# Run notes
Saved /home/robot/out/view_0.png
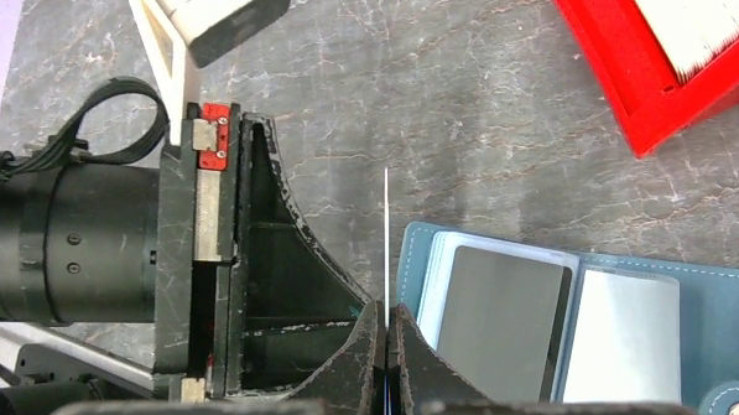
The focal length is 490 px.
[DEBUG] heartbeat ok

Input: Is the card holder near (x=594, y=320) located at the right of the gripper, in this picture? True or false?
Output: True.
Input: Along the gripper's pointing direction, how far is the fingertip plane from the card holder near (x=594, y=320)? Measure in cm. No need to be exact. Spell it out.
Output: Three centimetres.
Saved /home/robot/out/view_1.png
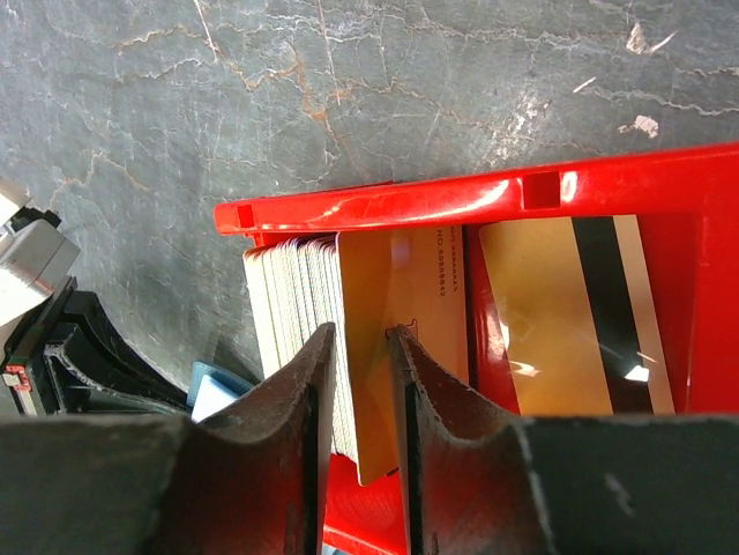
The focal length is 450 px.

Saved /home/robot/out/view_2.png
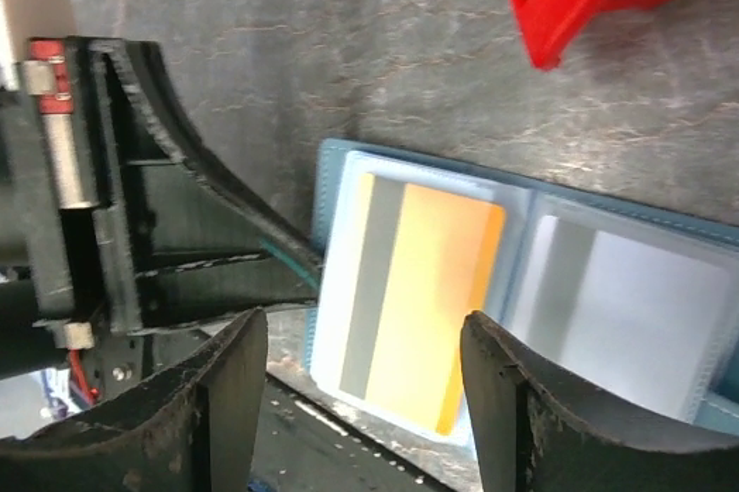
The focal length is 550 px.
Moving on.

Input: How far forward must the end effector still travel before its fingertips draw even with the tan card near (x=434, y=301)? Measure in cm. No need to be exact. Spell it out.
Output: Three centimetres.
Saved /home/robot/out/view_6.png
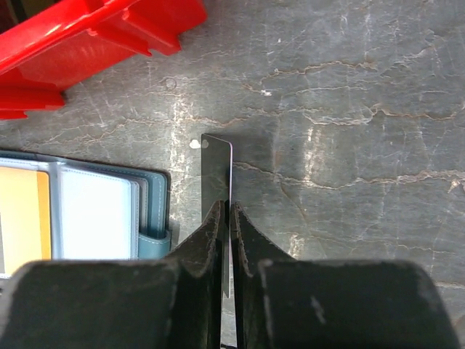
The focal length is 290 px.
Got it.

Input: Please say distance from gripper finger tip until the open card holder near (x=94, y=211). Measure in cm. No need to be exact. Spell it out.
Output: Ten centimetres.
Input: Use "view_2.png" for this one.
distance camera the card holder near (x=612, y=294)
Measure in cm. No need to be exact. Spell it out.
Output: Sixteen centimetres.
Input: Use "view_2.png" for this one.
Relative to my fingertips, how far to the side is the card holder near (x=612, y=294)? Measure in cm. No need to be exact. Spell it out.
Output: Seven centimetres right.
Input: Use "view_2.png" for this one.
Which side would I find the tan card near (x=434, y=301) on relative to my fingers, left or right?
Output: Right.
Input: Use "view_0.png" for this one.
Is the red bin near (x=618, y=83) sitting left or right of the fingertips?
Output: Right.
